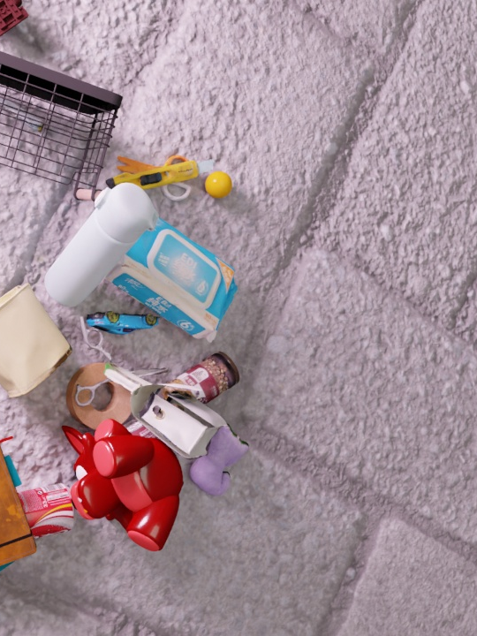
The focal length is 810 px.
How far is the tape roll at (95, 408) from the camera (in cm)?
113.7
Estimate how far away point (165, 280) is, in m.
1.12
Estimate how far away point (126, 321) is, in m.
1.13
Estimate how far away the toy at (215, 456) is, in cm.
120.3
